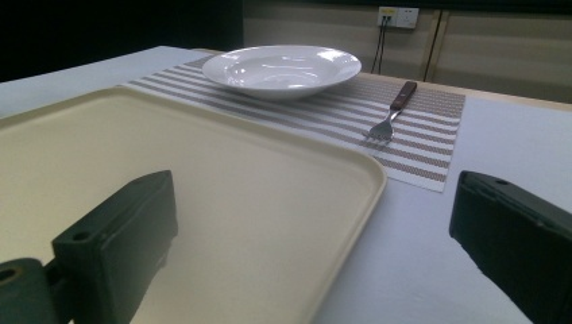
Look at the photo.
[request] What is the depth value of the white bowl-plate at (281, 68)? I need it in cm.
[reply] 45.6 cm
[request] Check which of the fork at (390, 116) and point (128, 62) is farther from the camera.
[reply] point (128, 62)
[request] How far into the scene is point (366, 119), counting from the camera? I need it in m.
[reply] 0.323 m
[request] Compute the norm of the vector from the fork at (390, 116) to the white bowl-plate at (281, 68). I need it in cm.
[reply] 20.4 cm
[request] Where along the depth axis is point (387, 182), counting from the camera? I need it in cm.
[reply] 22.9 cm
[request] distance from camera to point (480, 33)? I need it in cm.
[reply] 122.6 cm
